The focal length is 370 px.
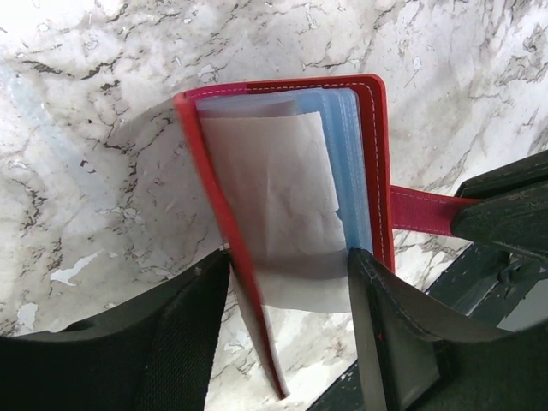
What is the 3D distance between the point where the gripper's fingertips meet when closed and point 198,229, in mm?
51

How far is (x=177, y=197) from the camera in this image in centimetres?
16.9

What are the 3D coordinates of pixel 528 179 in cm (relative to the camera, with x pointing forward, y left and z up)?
(11.1, -8.1, 0.8)

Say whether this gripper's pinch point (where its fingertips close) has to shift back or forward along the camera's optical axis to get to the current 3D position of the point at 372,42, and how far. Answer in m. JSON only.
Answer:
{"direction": "forward", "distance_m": 0.048}

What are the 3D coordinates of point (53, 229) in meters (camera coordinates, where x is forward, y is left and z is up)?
(0.149, 0.084, -0.009)

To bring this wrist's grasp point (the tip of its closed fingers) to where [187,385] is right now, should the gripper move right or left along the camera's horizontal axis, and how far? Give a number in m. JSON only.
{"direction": "left", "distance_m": 0.027}

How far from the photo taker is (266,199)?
131 mm

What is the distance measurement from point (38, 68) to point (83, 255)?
0.071 meters

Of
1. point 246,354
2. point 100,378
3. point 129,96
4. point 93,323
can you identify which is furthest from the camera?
point 246,354

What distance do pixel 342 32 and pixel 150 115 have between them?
0.341 ft

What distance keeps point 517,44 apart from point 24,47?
0.302 metres

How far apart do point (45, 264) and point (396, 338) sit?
0.138m

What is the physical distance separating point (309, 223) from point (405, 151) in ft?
0.419

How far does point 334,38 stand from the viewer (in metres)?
0.186

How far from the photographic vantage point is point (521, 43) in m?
0.262

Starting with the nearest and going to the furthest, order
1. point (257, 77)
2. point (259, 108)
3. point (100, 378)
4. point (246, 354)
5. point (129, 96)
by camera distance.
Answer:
point (100, 378)
point (259, 108)
point (129, 96)
point (257, 77)
point (246, 354)

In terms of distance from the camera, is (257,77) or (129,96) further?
(257,77)

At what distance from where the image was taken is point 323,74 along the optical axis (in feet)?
0.616

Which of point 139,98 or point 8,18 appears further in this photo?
point 139,98

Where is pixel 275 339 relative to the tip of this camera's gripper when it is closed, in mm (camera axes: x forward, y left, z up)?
(70, 5, -59)

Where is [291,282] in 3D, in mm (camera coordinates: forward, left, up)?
(146, -7, -31)

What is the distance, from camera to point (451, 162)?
258 millimetres

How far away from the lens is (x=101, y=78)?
14.4cm

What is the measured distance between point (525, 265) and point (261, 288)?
32.0 centimetres

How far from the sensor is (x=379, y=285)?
0.325 feet

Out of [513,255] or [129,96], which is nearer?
[129,96]

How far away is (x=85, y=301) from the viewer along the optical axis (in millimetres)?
162
